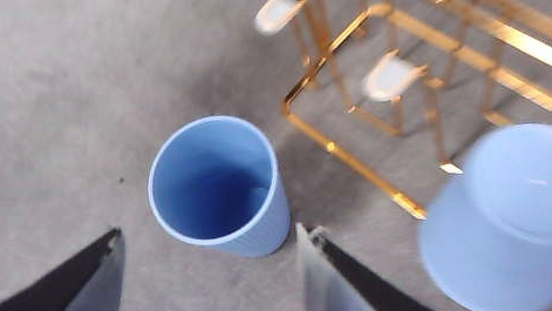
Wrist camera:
Operator: If the upright cup at (219, 186) is ranked as less distant from the camera than the upside-down cup at (504, 217), is that ranking wrong or correct?
Robot: Wrong
Operator: If someone at the camera is told to take the leftmost of the two, which do they pick, the upside-down cup at (504, 217) or the upright cup at (219, 186)?
Robot: The upright cup
Operator: If a flash went off at the camera, which object would its light reach last, the upside-down cup at (504, 217) or the upright cup at (219, 186)?
Robot: The upright cup
Operator: If someone accidentally deleted half the image and the upside-down cup at (504, 217) survived, which half went, left or right?
Robot: Left
